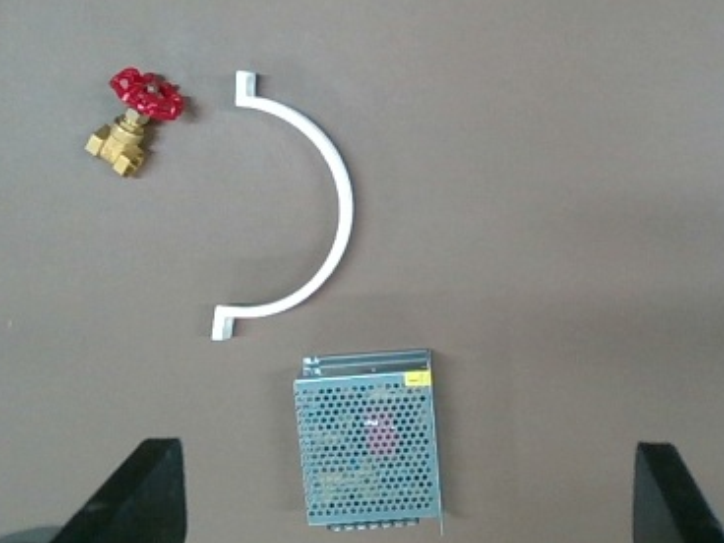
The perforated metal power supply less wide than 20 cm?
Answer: yep
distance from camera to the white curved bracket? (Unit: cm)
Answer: Roughly 54.7 cm from the viewpoint.
